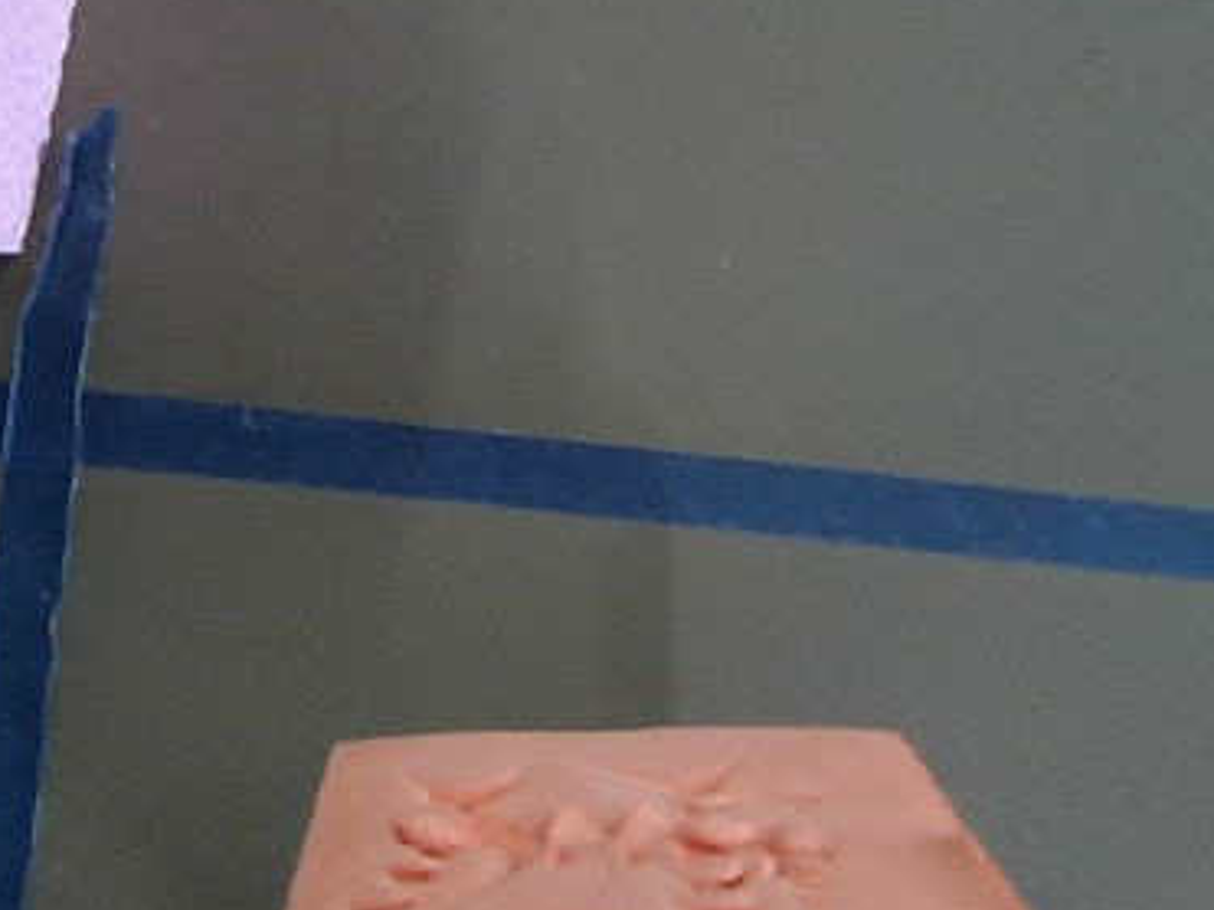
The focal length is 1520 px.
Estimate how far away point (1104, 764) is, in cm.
21.3
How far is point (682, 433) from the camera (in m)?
0.208
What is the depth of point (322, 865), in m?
0.125
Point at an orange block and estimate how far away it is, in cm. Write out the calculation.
Location: (669, 878)
Opposite edges: (296, 877), (1002, 877)
Size in the image = 1002 - 296 = 706 px
True size ≈ 5.7 cm
Depth = focal length · true size / size in the image = 1520 · 5.7 / 706 = 12.3 cm
